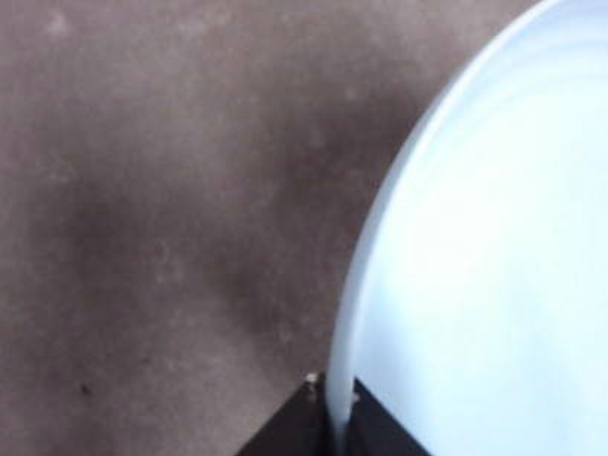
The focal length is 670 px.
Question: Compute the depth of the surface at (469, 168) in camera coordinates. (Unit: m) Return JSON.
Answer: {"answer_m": 0.163}

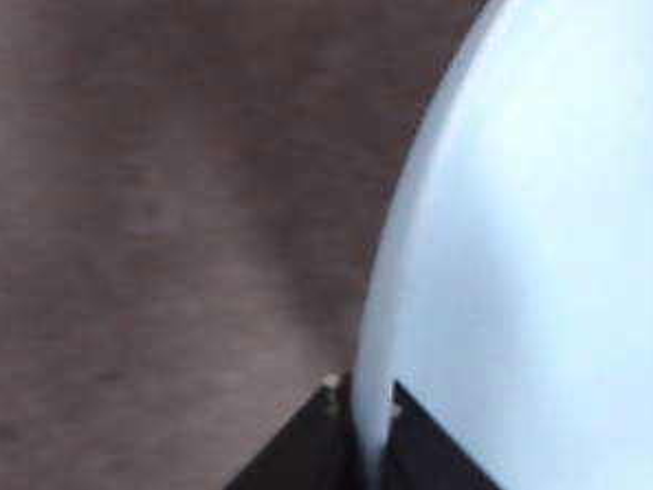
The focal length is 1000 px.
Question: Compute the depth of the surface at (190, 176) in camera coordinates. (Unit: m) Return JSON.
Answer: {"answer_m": 0.282}

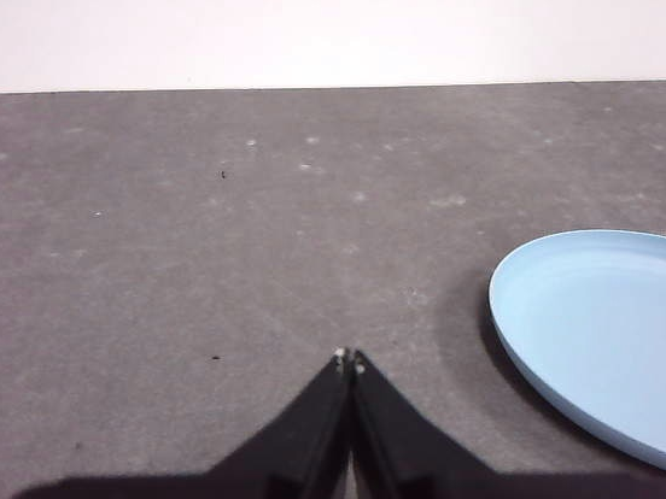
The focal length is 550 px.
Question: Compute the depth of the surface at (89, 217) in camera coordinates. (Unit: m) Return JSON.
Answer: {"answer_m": 0.437}

